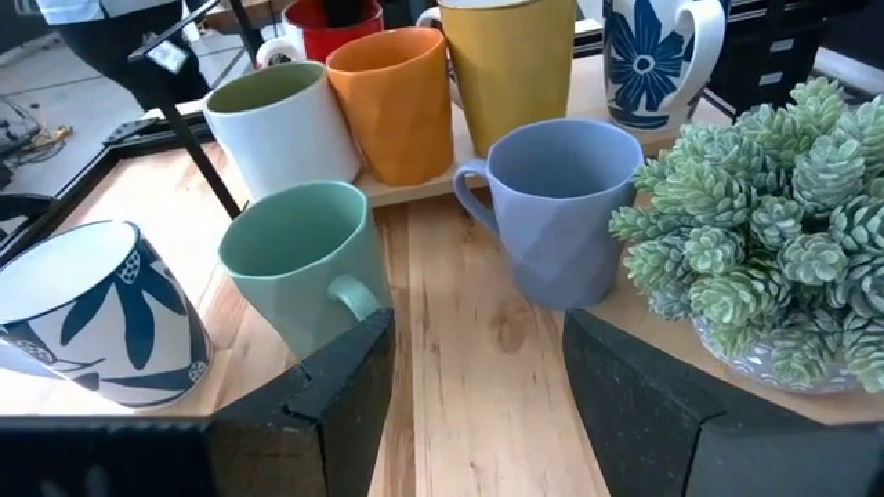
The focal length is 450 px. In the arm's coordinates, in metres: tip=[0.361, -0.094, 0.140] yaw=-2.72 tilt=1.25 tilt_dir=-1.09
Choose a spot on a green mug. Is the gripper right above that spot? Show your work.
Green mug: at (321, 271)
Going straight down, the gripper lands: below the image
Error right in the image ≈ -0.084 m
Error up in the image ≈ 0.100 m
Image right, in the arm's axes = (cos(yaw), sin(yaw)) = (cos(-2.72), sin(-2.72)) = (-0.912, -0.409)
Image up, in the arm's axes = (-sin(yaw), cos(yaw)) = (0.409, -0.912)
Move = error right × image right + error up × image up = -0.084 × (-0.912, -0.409) + 0.100 × (0.409, -0.912) = (0.118, -0.057) m
Goal = tip + move = (0.361, -0.094) + (0.118, -0.057) = (0.479, -0.151) m
Distance to move = √(0.118² + (-0.057)²) = 0.131 m
Lined up (within 0.02 m)? 0.131 ≥ 0.02, so no
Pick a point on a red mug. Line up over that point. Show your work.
Red mug: at (308, 42)
Going straight down, the gripper lands: below the image
Error right in the image ≈ -0.128 m
Error up in the image ≈ 0.333 m
Image right, in the arm's axes = (cos(yaw), sin(yaw)) = (cos(-2.72), sin(-2.72)) = (-0.912, -0.409)
Image up, in the arm's axes = (-sin(yaw), cos(yaw)) = (0.409, -0.912)
Move = error right × image right + error up × image up = -0.128 × (-0.912, -0.409) + 0.333 × (0.409, -0.912) = (0.253, -0.251) m
Goal = tip + move = (0.361, -0.094) + (0.253, -0.251) = (0.614, -0.345) m
Distance to move = √(0.253² + (-0.251)²) = 0.356 m
Lined up to begin with (within 0.02 m)? 0.356 ≥ 0.02, so no
